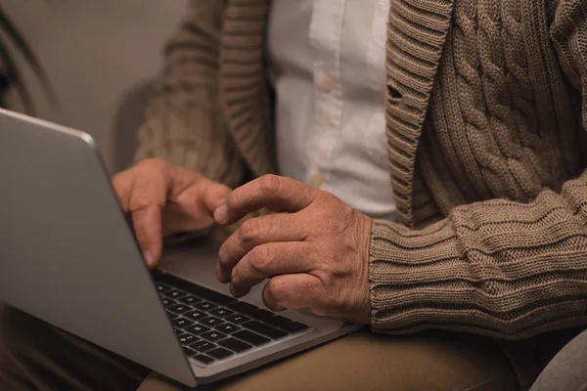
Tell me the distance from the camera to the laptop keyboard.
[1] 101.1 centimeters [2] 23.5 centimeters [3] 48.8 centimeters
1
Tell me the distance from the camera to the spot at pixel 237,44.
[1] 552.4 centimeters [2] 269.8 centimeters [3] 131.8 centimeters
3
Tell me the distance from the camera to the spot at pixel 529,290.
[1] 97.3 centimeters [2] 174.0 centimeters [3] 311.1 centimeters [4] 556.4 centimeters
1
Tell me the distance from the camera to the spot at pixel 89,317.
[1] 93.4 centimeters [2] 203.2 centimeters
1
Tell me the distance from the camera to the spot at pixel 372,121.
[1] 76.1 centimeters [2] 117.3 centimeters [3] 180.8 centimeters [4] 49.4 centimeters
2
